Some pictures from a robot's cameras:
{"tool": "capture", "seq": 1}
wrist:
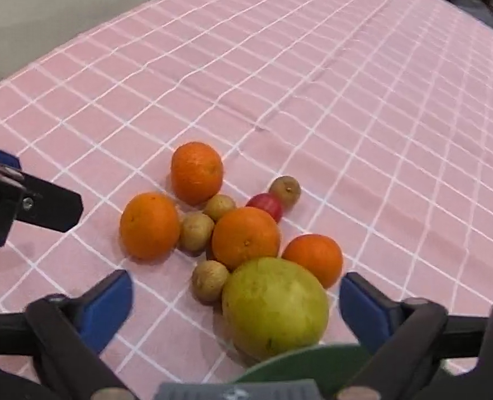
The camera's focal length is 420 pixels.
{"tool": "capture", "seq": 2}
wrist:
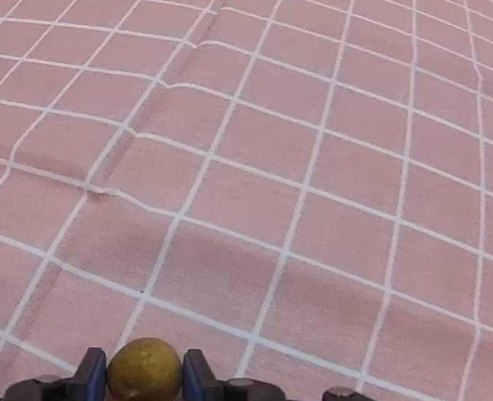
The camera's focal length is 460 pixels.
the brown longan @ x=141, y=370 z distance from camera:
126 millimeters.
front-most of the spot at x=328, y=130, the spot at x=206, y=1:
The spot at x=328, y=130.
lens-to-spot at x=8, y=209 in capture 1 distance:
109 millimeters.
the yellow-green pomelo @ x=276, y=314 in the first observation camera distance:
224 millimeters.
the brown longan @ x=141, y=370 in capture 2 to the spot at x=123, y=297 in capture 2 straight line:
55 millimeters.
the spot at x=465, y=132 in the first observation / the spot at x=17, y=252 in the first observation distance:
505 millimeters.
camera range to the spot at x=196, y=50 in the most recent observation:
261 millimeters.
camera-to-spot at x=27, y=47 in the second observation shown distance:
261 millimeters.
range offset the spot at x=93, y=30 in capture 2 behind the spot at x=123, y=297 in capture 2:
94 millimeters.
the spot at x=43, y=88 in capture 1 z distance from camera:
381 millimeters.
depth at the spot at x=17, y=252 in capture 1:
270 millimeters.
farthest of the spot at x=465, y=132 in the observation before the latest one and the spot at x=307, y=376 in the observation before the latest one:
The spot at x=465, y=132 in the observation before the latest one.
